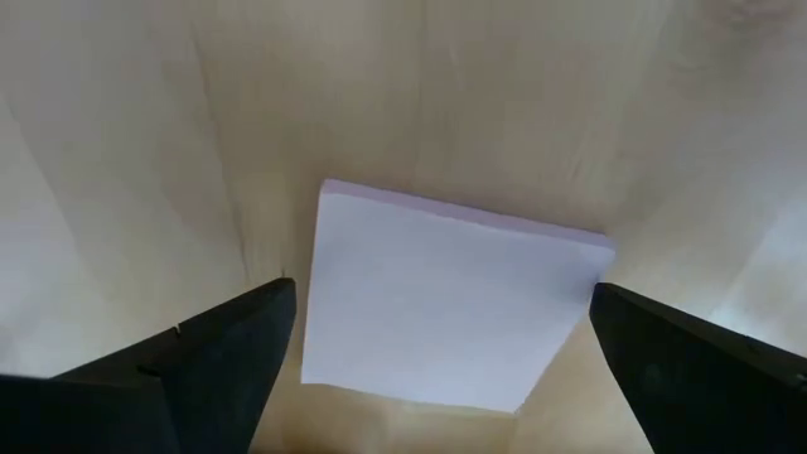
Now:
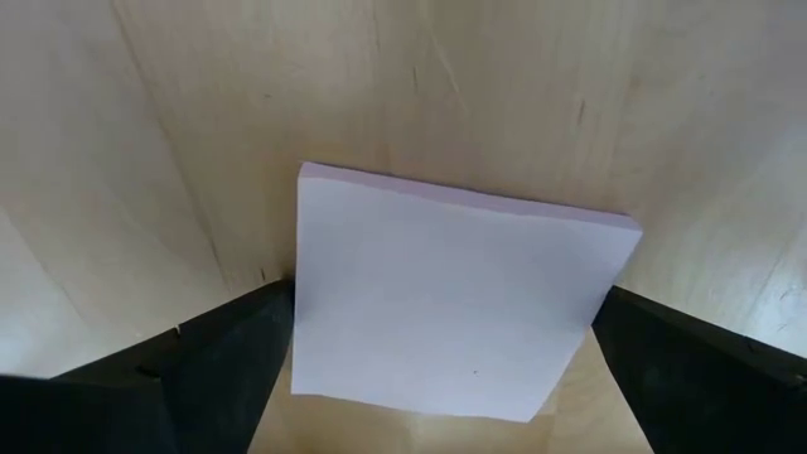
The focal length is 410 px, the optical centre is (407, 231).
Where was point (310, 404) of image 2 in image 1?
[309, 389]
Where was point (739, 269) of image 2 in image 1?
[694, 284]
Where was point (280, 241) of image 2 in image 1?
[298, 244]
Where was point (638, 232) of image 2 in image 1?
[612, 251]
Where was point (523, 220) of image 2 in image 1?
[518, 236]
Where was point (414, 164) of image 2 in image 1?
[426, 184]
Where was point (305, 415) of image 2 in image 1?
[303, 399]
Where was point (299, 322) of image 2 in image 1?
[309, 316]
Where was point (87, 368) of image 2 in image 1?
on the gripper
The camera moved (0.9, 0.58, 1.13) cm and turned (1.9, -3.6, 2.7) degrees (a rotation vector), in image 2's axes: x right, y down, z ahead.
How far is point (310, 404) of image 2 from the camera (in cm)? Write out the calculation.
Same point in image 1: (309, 389)
Lens distortion: small
Without the rotation = (309, 389) rotated by (-1.9, 3.6, -2.7) degrees = (343, 407)
Disparity in x = 343 - 310 = 33 px
Pixels from centre = 343 - 407 = -64 px
Depth = (focal length * move right - pixels from centre * move ahead) / disparity = (410 * 0.9 - (-64) * 1.13) / 33 = (369 - (-72.32)) / 33 = 441.32 / 33 = 13.4 cm
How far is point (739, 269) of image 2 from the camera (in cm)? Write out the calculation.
Same point in image 1: (694, 284)
Lens distortion: small
Without the rotation = (694, 284) rotated by (-1.9, 3.6, -2.7) degrees = (738, 286)
Disparity in y = 286 - 269 = 17 px
Pixels from centre = 286 - 231 = 55 px
Depth = (focal length * move down - pixels from centre * move ahead) / disparity = (410 * 0.58 - 55 * 1.13) / 17 = (237.8 - 62.15) / 17 = 175.65 / 17 = 10.3 cm
